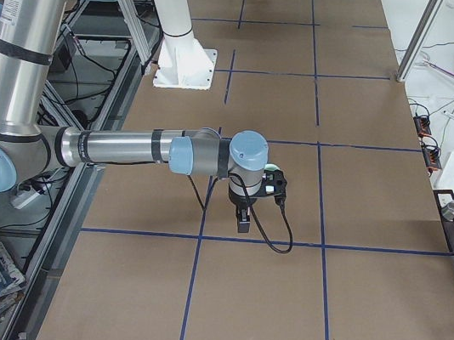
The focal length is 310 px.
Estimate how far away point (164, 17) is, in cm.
120.9
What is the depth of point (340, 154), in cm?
121.7
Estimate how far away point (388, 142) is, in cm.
124.5
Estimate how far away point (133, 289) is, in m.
0.933
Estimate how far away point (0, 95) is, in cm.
55.5
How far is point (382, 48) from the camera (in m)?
1.586
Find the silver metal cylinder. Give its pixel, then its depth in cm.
(451, 209), 109.8 cm
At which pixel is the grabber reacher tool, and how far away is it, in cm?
(446, 71), 163.6 cm
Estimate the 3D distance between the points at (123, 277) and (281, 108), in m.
0.857
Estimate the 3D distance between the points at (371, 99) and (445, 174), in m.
0.427
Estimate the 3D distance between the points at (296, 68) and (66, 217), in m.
1.617
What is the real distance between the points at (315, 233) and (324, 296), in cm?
19.0
